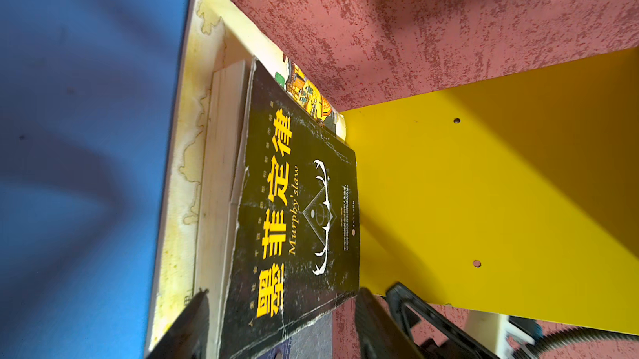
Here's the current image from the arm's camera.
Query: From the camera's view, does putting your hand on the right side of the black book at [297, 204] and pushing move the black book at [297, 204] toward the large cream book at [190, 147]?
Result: yes
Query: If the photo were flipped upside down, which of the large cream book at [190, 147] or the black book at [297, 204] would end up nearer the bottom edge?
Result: the large cream book
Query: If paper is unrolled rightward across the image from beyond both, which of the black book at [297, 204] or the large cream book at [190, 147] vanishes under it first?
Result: the large cream book
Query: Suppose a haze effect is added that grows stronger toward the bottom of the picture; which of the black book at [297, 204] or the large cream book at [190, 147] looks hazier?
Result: the black book
